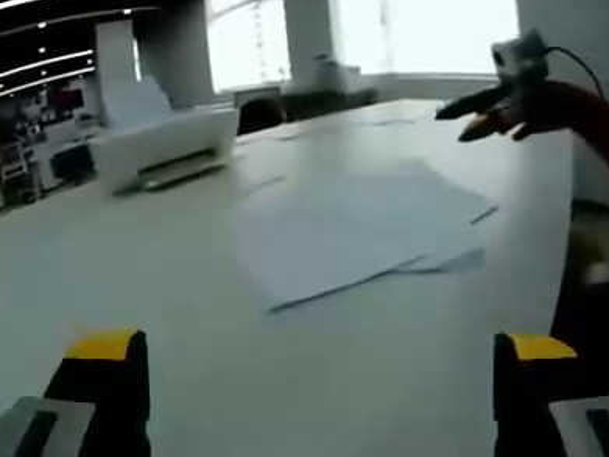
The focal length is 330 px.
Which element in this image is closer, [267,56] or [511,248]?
[511,248]

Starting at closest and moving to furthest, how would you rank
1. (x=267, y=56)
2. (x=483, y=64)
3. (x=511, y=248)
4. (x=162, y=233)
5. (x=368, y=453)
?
(x=368, y=453), (x=511, y=248), (x=162, y=233), (x=483, y=64), (x=267, y=56)

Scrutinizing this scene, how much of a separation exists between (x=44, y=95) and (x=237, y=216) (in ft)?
21.663

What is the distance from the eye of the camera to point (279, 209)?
1.893ft

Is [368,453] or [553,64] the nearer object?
[368,453]

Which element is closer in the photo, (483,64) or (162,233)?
(162,233)

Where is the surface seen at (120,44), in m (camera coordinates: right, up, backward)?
(-3.316, 3.120, -4.467)

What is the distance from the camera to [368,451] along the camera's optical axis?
0.589 feet

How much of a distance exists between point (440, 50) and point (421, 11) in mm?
372

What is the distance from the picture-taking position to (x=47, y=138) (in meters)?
2.601

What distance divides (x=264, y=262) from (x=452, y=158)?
562 millimetres

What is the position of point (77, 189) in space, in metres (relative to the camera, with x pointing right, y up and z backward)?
(-0.790, 0.108, -0.936)

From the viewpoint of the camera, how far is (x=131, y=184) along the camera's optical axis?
79.4cm

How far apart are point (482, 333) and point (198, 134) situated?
0.851m

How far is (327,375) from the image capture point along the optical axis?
0.249 m

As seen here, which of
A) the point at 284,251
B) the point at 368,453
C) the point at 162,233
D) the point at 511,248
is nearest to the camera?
the point at 368,453

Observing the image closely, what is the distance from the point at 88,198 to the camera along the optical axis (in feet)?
2.643

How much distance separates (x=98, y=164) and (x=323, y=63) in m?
2.213

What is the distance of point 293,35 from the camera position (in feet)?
10.053

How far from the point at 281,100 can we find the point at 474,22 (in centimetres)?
180.3

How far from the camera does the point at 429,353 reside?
9.80 inches

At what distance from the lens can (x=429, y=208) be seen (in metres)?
0.499

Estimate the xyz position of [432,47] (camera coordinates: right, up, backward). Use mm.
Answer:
(1040, 1433, -2215)
